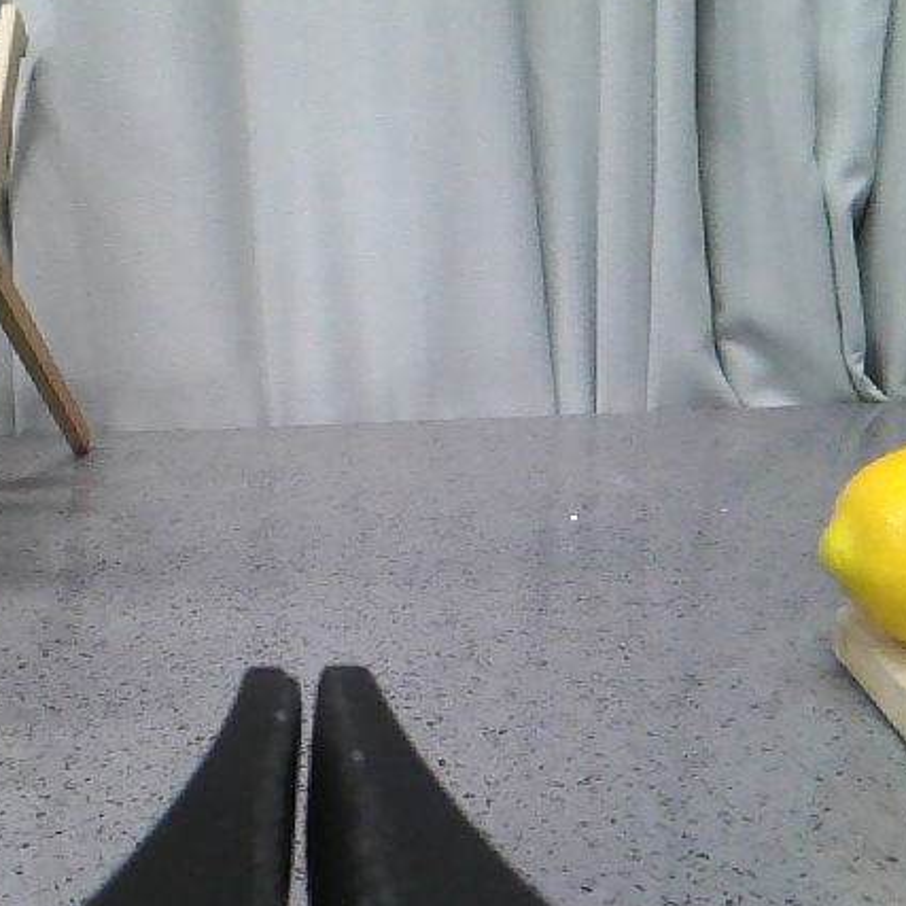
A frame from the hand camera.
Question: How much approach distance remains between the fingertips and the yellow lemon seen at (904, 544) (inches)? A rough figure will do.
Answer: It's 7 in.

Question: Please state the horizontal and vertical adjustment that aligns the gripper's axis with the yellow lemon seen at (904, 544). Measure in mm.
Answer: Shift 172 mm to the right and 60 mm down.

